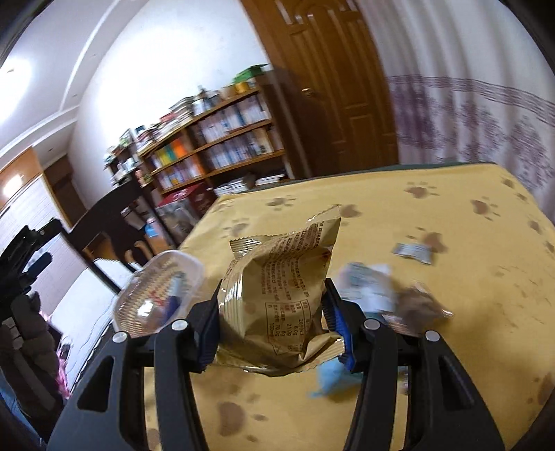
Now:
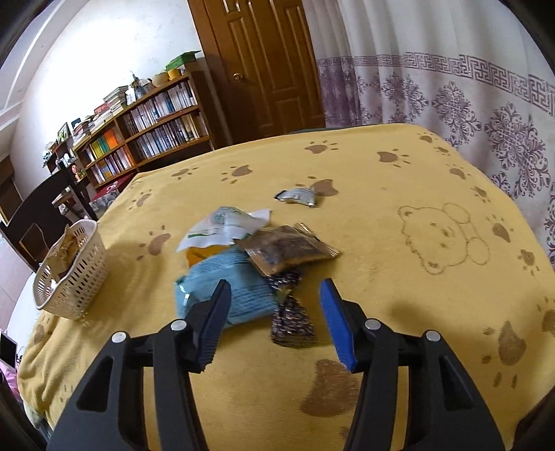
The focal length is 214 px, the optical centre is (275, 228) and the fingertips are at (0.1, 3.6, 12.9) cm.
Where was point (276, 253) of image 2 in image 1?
[409, 317]
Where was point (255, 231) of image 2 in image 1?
[395, 299]
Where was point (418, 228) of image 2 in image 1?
[508, 289]
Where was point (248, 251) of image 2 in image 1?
[387, 317]
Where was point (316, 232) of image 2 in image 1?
[435, 293]
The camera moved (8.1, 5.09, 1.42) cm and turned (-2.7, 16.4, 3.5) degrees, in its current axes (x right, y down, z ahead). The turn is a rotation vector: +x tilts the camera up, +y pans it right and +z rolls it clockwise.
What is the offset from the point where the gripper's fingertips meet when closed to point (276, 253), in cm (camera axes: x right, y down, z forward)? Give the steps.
Same point in image 1: (409, 317)
Lens distortion: too large to triangulate
Depth ~ 17.2 cm
Right of the camera = (x - centre x) * depth / focal length = (276 - 275) * 17.2 / 214 = 0.1 cm
Down from the camera = (y - centre y) * depth / focal length = (253 - 228) * 17.2 / 214 = 2.0 cm
Offset = (right, down, depth) - fingertips = (0.1, 2.0, 17.2) - (0.1, 3.6, 12.9) = (0.0, -1.6, 4.3) cm
Between the fingers? no
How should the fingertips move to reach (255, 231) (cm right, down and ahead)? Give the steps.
Same point in image 1: (395, 299)
Lens distortion: too large to triangulate
Depth ~ 18.5 cm
Right of the camera = (x - centre x) * depth / focal length = (255 - 275) * 18.5 / 214 = -1.7 cm
Down from the camera = (y - centre y) * depth / focal length = (231 - 228) * 18.5 / 214 = 0.3 cm
Offset = (right, down, depth) - fingertips = (-1.7, 0.3, 18.5) - (0.1, 3.6, 12.9) = (-1.8, -3.3, 5.6) cm
Between the fingers? no
